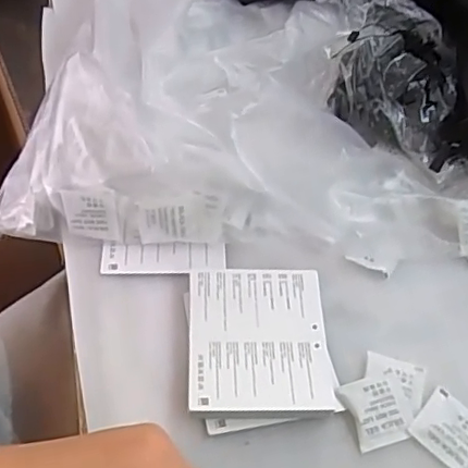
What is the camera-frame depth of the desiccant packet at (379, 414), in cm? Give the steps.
Edge pixels: (361, 378), (389, 446)
Actual size parallel to the image plane ≈ 4.6 cm
Apparent size = sqrt((389 - 361)^2 + (446 - 378)^2) = 74 px
Focal length ≈ 620 px
Depth = focal length * actual size / apparent size = 620 * 4.6 / 74 = 38.5 cm
